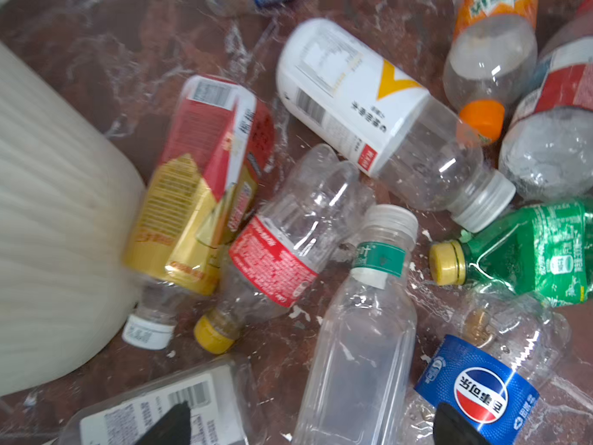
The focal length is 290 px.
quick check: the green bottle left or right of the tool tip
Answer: right
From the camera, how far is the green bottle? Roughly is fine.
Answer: 18 cm
